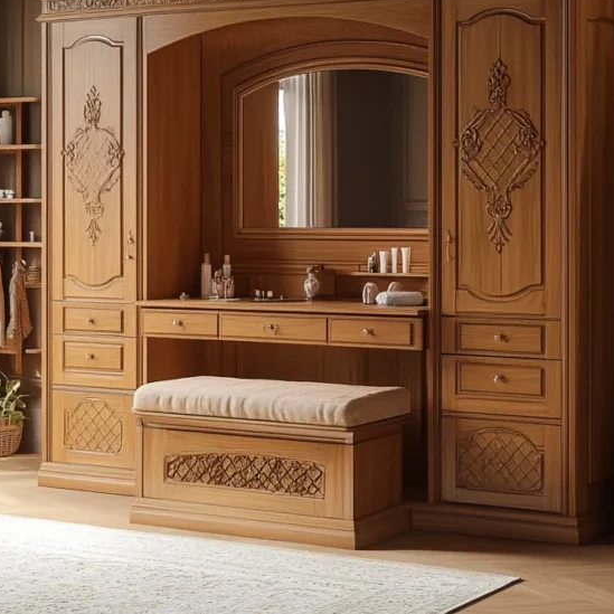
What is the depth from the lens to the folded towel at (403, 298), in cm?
634.0
